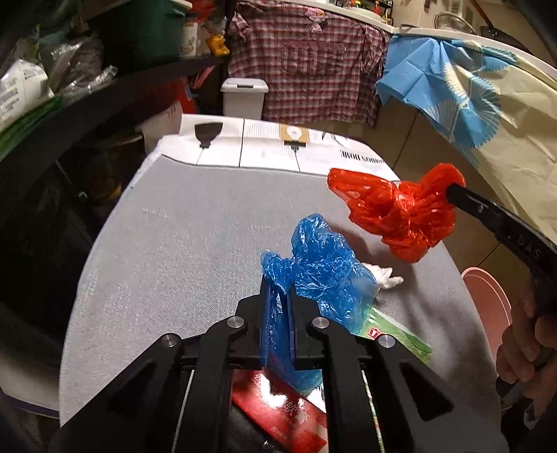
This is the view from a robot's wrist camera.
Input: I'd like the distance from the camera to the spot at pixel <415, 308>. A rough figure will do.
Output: Roughly 19 centimetres from the viewpoint.
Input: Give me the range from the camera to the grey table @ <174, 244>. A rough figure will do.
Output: Roughly 20 centimetres.
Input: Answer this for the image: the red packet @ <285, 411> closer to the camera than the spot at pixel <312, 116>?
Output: Yes
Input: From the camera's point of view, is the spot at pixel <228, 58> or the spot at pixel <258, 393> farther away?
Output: The spot at pixel <228, 58> is farther.
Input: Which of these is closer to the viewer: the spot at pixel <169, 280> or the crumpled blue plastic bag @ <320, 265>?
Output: The crumpled blue plastic bag @ <320, 265>, it seems.
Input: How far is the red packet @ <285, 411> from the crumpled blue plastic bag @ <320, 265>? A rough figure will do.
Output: About 10 centimetres.
